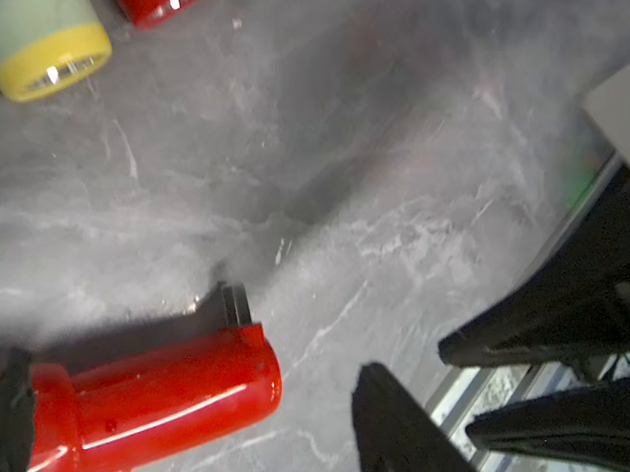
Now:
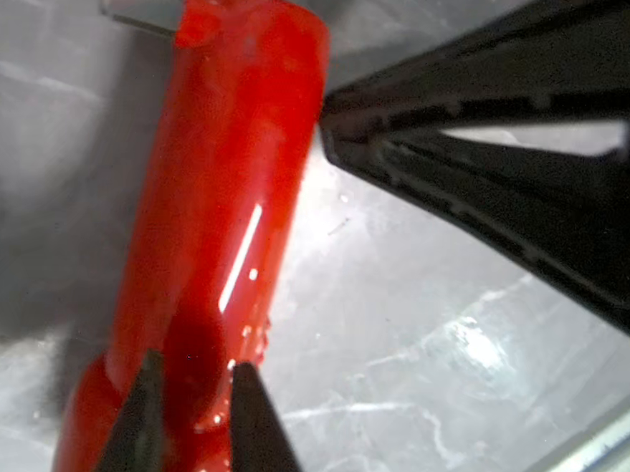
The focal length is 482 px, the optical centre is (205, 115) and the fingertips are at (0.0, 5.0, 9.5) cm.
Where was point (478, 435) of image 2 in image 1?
[344, 437]
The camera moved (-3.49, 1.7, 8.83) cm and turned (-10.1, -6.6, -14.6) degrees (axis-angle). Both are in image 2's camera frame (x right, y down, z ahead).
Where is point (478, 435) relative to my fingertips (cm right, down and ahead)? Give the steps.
In image 1: (344, 437)
Lens distortion: small
Without the rotation = (344, 437) rotated by (10.1, 6.6, 14.6) degrees = (318, 362)
Parallax in x = 318 - 478 = -160 px
Pixels from centre = 318 - 205 = 113 px
Depth = (focal length * move right - pixels from centre * move ahead) / parallax = (482 * (-3.49) - 113 * 8.83) / (-160) = (-1682.18 - 997.79) / (-160) = -2679.97 / (-160) = 16.7 cm
Right of the camera ~ 9.5 cm
Down from the camera ~ 10.4 cm
From the fingertips = (right, down, depth) - fingertips = (9.5, 10.4, 16.7) - (0.0, 5.0, 9.5) = (9.5, 5.4, 7.2) cm
Between the fingers? no
